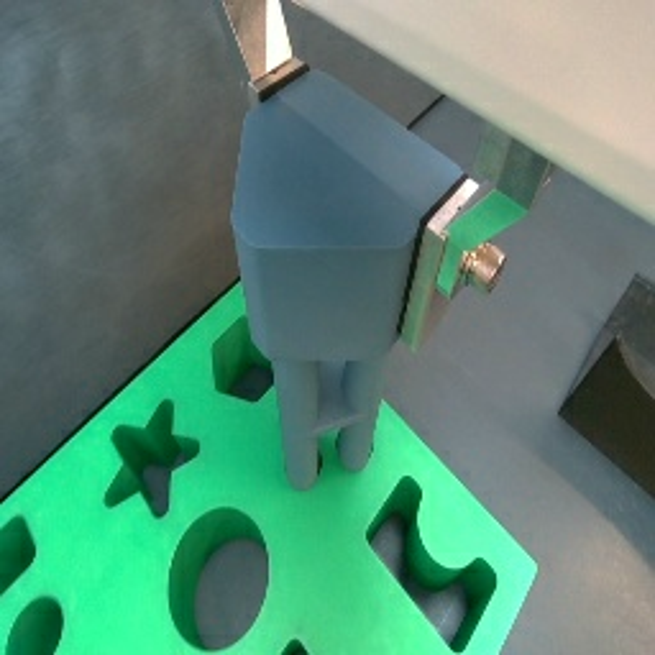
- Estimate the distance between the camera and the spot at pixel [594, 602]. No need to be exact.
- Around 243 mm.
- Give me the depth of the spot at pixel [111, 26]. No need to be exact.
- Around 293 mm.
- Depth reading at the spot at pixel [285, 346]? No need to be exact.
- Around 135 mm.
- Depth-wise, the spot at pixel [561, 461] or the spot at pixel [277, 231]: which comes first?
- The spot at pixel [277, 231].
